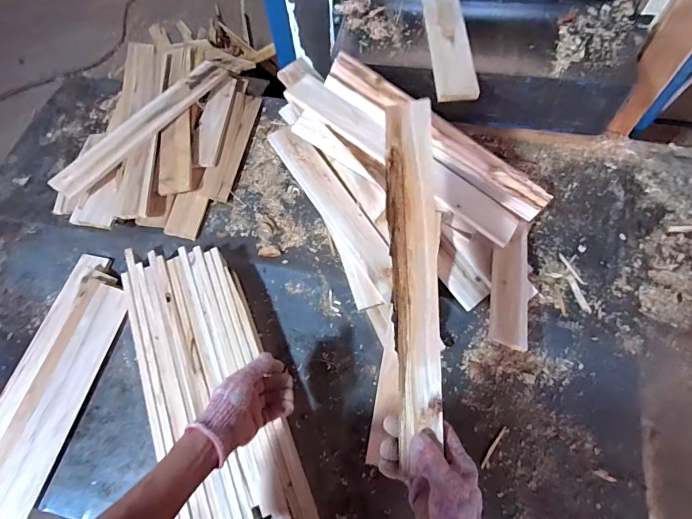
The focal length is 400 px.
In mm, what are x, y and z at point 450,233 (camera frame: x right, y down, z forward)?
(202, -49, 772)

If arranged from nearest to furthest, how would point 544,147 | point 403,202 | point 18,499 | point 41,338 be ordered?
1. point 403,202
2. point 18,499
3. point 41,338
4. point 544,147

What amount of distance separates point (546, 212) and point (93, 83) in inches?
48.03

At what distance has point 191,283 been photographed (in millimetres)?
770

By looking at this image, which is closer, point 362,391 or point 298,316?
point 362,391

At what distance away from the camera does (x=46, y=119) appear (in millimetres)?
1054

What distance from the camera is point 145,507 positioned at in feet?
1.328

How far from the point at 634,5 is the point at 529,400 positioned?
74.9cm

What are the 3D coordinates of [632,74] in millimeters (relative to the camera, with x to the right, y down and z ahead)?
(483, -311, 672)

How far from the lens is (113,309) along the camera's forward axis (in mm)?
800

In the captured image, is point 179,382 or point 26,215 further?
point 26,215

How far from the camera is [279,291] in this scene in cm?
82.0

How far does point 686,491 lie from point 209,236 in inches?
37.93

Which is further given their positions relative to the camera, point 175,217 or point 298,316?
point 175,217

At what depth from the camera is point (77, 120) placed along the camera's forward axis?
107.6 cm

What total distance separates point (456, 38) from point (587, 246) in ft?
1.594

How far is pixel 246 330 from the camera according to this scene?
2.409 feet

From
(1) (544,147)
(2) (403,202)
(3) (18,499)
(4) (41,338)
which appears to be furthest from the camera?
(1) (544,147)

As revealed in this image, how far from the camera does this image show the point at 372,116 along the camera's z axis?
2.464 ft

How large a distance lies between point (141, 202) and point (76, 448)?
482 mm

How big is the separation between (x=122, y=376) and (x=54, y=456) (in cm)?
16.1

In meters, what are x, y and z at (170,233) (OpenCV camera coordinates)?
(-0.378, -0.056, 0.862)

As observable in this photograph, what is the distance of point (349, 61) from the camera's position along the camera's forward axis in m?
0.727
